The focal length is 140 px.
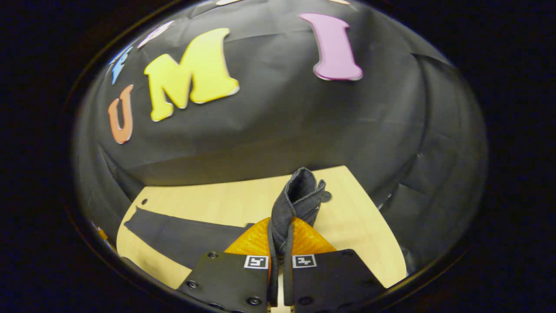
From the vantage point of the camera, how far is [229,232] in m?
0.305

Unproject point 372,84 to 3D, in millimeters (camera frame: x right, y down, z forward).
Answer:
(315, -287, 326)

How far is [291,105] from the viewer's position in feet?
1.190

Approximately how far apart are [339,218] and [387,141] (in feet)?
1.335

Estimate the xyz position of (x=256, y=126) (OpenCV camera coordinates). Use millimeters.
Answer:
(-64, -109, 390)

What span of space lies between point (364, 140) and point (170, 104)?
70.7cm

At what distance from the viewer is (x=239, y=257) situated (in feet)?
0.203

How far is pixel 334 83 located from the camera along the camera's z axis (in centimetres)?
32.7

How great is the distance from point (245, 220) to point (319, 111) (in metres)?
0.419

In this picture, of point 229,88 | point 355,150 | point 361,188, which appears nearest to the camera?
point 229,88

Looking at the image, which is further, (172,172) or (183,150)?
(172,172)

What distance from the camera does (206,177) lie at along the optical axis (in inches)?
19.97

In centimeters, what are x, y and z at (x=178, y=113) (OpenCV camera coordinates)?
(-33.0, -17.2, 34.6)

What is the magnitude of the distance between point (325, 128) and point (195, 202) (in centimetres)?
55.5

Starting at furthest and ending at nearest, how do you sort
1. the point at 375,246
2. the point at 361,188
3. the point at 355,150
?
the point at 355,150
the point at 361,188
the point at 375,246

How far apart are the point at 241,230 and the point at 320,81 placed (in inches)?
20.26

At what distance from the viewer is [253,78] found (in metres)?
0.310

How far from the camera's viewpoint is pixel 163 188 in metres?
0.537

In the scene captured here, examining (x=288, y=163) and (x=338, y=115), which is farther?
(x=288, y=163)

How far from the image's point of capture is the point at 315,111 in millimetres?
381

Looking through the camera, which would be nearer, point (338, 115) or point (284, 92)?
point (284, 92)

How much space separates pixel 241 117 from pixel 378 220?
1.634 ft

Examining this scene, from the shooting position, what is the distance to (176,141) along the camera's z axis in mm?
395
